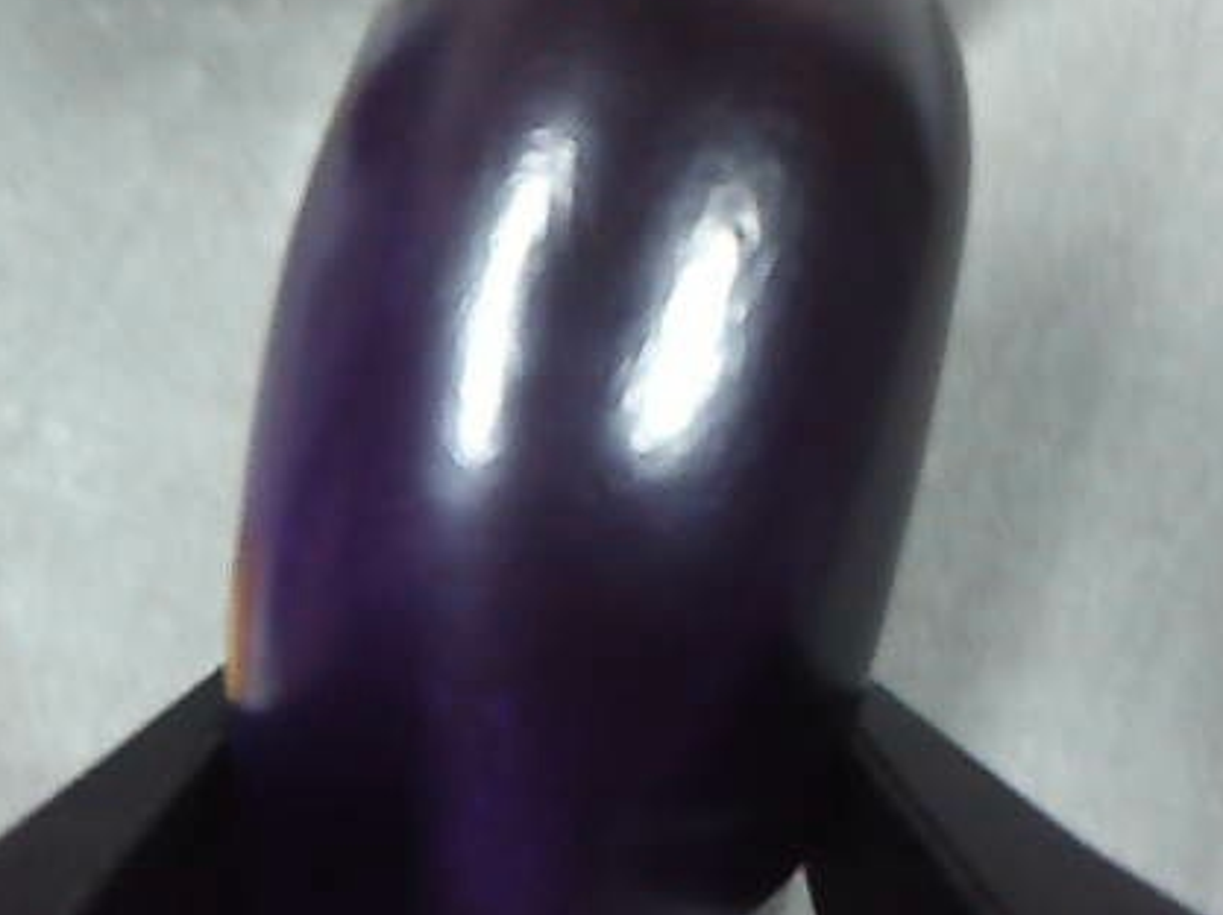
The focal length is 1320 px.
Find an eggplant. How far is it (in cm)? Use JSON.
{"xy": [620, 288], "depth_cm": 8.0}
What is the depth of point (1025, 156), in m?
0.330
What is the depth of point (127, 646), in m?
0.313
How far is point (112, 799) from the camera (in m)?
0.092
